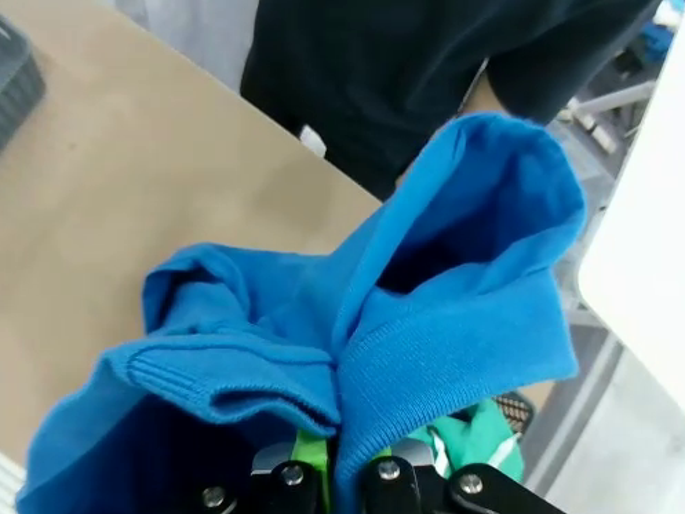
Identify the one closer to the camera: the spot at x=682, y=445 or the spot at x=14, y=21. The spot at x=14, y=21 is nearer the lens.
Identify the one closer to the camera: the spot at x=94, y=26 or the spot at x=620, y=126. The spot at x=94, y=26 is nearer the lens.
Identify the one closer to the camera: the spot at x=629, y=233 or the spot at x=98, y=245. The spot at x=98, y=245 is nearer the lens.
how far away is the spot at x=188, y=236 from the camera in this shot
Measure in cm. Approximately 63.5 cm.
